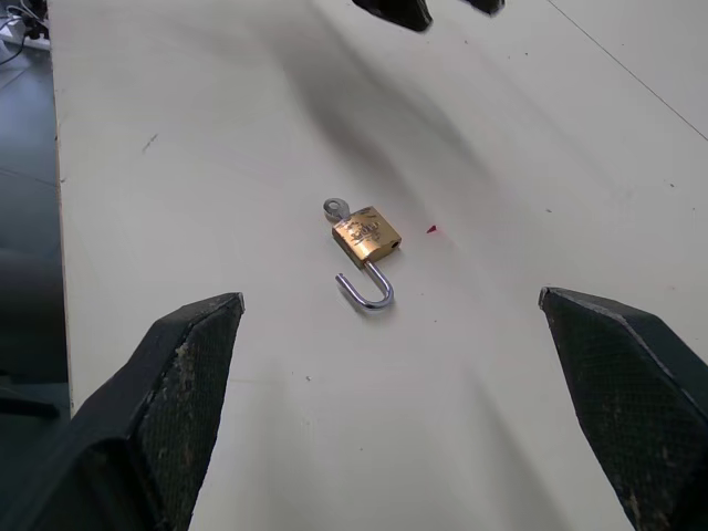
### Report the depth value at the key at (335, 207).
20.6 centimetres

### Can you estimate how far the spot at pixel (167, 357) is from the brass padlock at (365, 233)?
13.5 centimetres

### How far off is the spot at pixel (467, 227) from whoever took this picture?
20.8 centimetres

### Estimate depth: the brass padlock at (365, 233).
19.4 centimetres

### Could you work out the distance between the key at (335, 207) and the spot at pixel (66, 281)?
11.5 centimetres

